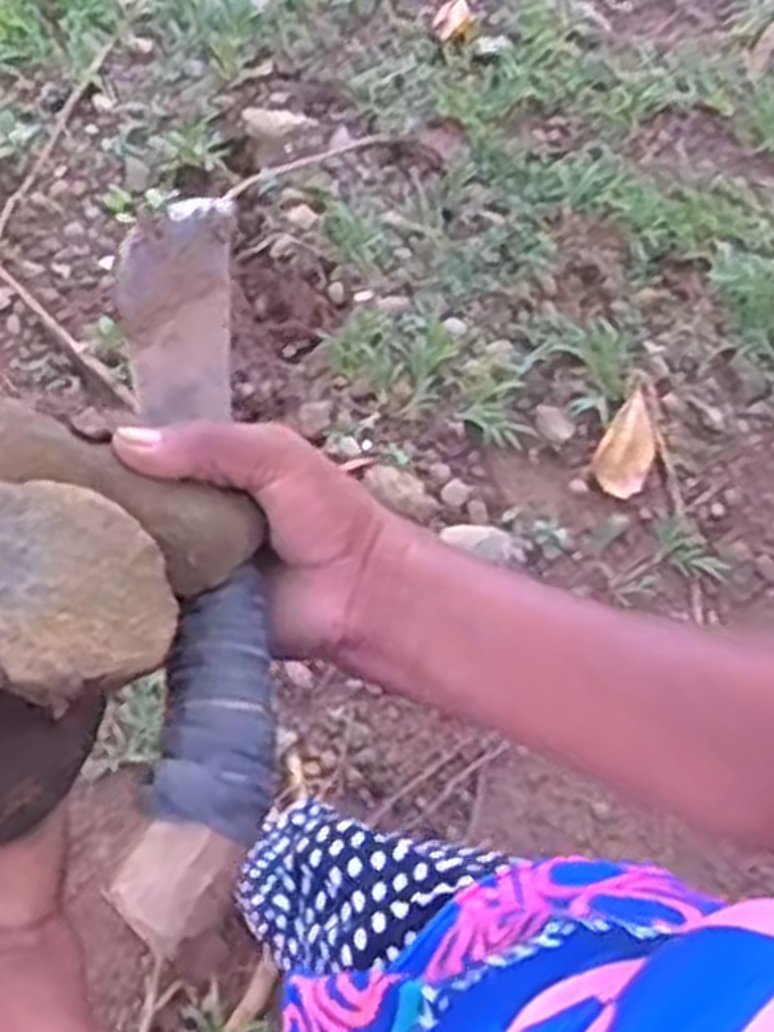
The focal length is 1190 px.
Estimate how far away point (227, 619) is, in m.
0.438
